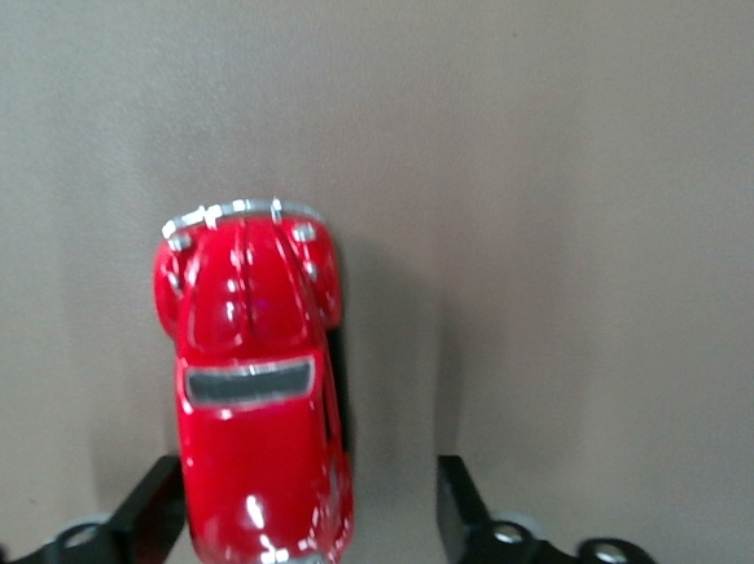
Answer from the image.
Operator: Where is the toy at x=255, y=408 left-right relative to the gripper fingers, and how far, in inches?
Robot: left by 0.4in
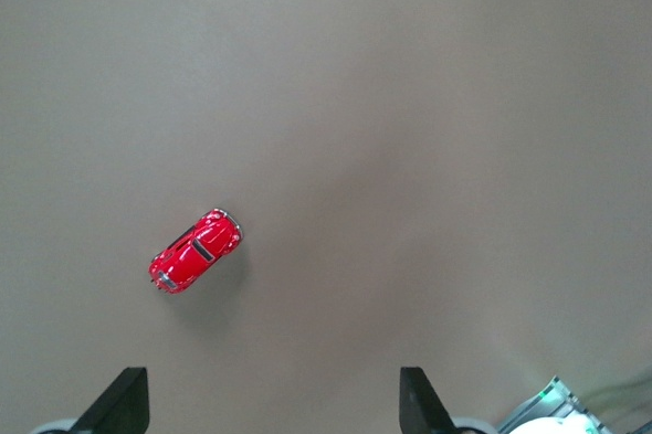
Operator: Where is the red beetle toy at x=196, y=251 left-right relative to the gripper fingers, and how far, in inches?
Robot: left by 3.9in
